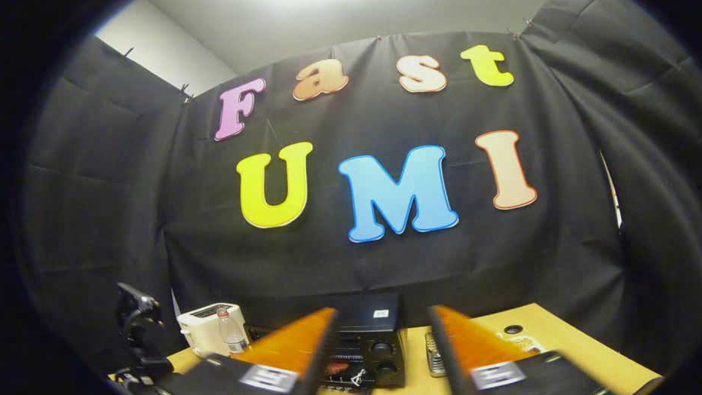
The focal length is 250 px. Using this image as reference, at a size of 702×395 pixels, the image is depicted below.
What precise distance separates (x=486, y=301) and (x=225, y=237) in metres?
0.960

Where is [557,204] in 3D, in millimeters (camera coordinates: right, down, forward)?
(679, 16, 594)

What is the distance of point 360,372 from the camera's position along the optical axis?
34.8 cm

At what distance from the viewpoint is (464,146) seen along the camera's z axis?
722mm

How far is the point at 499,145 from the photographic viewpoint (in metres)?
0.690

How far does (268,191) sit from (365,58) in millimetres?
741

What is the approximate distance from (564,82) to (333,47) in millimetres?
1054

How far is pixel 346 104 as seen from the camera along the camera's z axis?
84.9 cm

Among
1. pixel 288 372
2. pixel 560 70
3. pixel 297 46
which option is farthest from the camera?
pixel 297 46

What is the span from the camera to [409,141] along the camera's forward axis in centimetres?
76.7

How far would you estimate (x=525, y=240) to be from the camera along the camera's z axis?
2.001 feet

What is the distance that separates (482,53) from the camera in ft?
2.563

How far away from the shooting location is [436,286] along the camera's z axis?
65.9cm

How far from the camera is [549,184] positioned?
0.617m

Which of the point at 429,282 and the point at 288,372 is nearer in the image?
the point at 288,372

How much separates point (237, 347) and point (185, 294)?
0.556 metres

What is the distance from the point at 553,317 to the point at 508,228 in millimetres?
352

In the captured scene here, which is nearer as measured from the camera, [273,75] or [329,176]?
[329,176]

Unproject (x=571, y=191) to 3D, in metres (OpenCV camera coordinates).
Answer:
(0.734, -0.036, 0.572)

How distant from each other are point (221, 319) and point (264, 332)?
0.142m

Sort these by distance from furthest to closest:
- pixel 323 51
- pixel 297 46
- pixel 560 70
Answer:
pixel 297 46 → pixel 323 51 → pixel 560 70

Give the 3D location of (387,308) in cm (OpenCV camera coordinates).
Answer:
(7.1, 25.9, 44.8)

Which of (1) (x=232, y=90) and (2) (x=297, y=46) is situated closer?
(1) (x=232, y=90)
